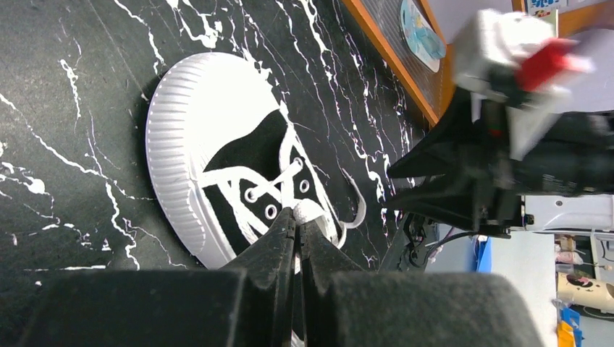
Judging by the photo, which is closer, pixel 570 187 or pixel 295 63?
pixel 570 187

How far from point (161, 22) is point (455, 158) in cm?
23.6

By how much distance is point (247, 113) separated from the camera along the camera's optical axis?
182 mm

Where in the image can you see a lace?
(313,211)

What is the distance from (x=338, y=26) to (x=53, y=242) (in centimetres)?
31.9

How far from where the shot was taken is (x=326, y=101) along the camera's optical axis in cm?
31.9

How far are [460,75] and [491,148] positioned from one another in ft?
0.180

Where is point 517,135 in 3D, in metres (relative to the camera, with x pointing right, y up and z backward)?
(0.131, 0.025, -0.188)

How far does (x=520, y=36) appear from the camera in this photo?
0.512 ft

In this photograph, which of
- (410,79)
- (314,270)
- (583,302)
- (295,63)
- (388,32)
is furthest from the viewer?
(583,302)

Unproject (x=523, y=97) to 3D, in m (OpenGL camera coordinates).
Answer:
(0.115, 0.041, -0.160)

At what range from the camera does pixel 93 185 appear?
15.5cm

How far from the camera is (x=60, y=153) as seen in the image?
14.5 cm

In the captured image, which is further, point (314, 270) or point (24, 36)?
point (24, 36)

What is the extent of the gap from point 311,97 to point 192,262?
0.604 ft

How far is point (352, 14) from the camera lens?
1.089 feet

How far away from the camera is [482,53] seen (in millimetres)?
156

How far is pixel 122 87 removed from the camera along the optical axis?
167 millimetres
